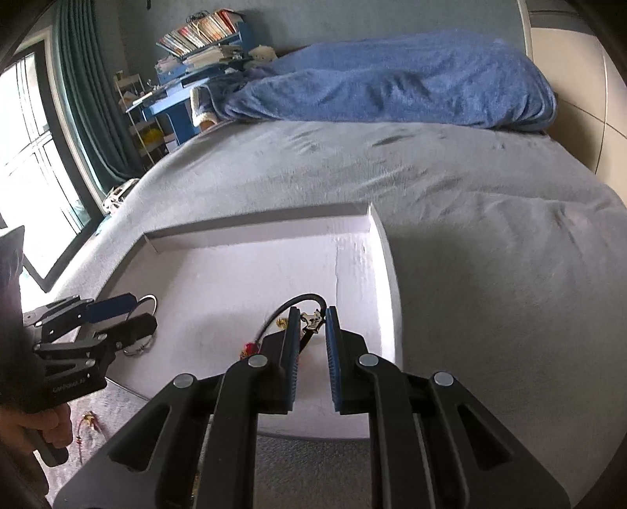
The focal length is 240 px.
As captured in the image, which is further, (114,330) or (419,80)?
(419,80)

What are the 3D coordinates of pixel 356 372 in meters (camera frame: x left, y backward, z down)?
(-0.015, -0.071, 0.037)

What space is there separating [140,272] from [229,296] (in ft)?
0.509

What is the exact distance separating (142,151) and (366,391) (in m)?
2.269

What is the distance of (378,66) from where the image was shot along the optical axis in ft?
2.105

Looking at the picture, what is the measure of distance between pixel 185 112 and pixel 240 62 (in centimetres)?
70.9

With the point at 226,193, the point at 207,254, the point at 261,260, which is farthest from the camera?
the point at 226,193

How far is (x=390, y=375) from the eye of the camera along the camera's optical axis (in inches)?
2.55

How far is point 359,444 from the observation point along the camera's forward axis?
0.351 ft

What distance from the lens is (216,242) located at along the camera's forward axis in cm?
26.2

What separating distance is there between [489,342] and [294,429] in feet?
0.478

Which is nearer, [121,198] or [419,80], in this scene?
[419,80]

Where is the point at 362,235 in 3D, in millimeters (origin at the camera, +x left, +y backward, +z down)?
(-50, -229, -21)

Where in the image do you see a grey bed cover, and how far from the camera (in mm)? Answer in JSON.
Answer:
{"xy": [490, 235], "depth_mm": 206}

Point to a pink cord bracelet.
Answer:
(88, 423)

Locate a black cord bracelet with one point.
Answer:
[315,297]

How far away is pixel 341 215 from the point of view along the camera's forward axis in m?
0.224

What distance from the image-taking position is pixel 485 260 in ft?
0.606

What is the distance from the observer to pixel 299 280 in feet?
0.677

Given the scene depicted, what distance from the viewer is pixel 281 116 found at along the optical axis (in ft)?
2.450
